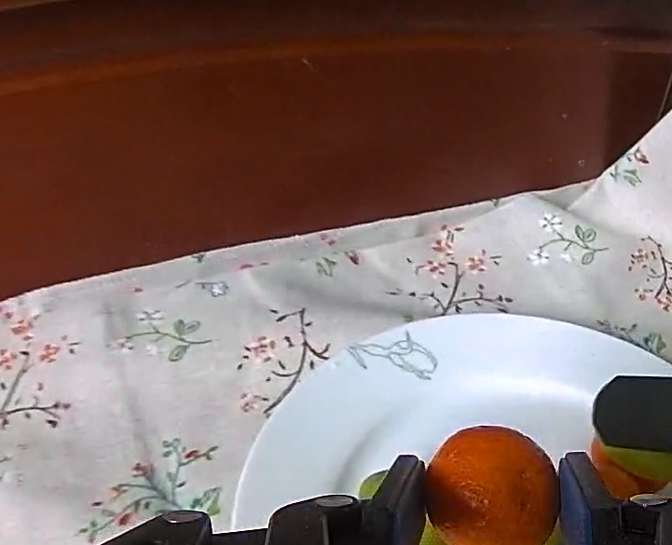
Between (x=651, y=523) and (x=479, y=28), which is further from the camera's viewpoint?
(x=479, y=28)

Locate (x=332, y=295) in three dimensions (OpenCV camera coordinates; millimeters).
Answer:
(-2, 10, 303)

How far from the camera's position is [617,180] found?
14.28 inches

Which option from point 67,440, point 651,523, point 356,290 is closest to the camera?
point 651,523

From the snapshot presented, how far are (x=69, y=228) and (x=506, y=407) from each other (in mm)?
193

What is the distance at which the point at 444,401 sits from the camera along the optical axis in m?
0.258

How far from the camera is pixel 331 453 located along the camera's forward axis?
0.770 feet

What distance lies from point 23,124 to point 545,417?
0.231 metres

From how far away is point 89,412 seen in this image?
0.829 ft

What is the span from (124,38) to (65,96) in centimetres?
3.1

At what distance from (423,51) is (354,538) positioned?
0.228 metres

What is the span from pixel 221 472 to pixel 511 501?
0.129 m

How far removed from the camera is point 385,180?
12.86 inches

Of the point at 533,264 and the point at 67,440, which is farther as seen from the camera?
the point at 533,264

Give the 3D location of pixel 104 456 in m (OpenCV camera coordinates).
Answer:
(-0.087, 0.065, 0.239)

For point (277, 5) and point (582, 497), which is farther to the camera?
point (277, 5)

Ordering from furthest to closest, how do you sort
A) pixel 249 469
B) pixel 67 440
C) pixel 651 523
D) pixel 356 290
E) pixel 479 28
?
pixel 356 290 → pixel 479 28 → pixel 67 440 → pixel 249 469 → pixel 651 523

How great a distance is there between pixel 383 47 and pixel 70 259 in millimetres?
159

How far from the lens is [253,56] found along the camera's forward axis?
26.1cm

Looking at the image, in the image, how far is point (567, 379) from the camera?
26.8 cm

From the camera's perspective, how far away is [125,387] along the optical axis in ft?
0.855

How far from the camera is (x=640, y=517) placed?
98mm

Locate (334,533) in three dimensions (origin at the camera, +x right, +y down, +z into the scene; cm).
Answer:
(-0.2, 4.1, 10.5)
